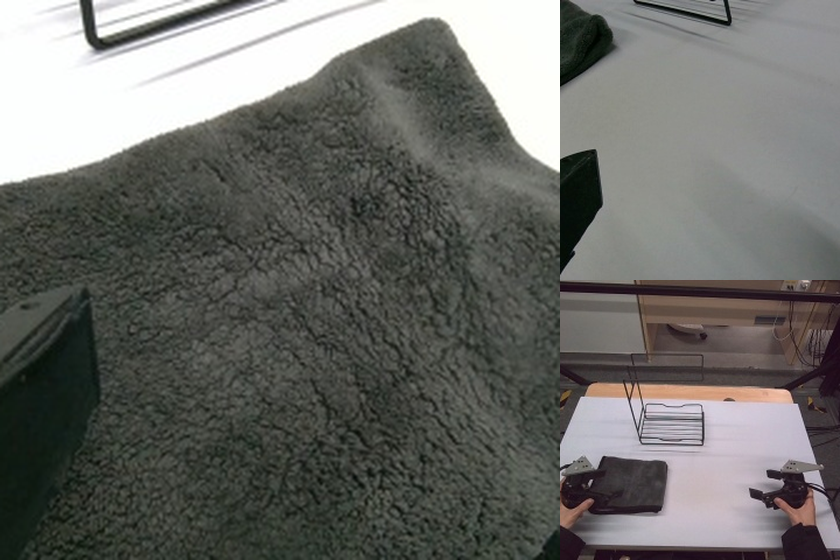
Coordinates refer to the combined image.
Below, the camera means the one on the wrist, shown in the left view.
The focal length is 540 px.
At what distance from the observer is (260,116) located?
16.8cm

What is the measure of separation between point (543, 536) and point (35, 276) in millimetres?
127

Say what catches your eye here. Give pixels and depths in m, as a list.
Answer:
- fuzzy towel (311, 350): 0.129 m

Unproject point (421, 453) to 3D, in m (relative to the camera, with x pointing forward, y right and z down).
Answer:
(0.115, 0.030, 0.037)

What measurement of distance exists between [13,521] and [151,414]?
2.03 inches

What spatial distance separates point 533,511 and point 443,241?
71 millimetres

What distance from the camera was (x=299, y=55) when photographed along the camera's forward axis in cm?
23.2

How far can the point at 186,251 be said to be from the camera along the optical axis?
0.481 ft

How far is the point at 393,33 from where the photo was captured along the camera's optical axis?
192 millimetres

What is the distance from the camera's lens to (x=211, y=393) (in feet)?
0.395

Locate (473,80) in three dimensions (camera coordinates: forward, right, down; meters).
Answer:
(0.187, 0.067, -0.069)

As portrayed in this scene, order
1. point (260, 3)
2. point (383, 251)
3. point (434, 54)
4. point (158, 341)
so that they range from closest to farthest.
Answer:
point (158, 341) → point (383, 251) → point (434, 54) → point (260, 3)

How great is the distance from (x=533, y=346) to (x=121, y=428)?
3.98 inches

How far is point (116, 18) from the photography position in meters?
0.224

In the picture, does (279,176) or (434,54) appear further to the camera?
(434,54)

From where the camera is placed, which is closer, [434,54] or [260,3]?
[434,54]

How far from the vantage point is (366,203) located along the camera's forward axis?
0.161m

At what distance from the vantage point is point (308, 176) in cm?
16.3
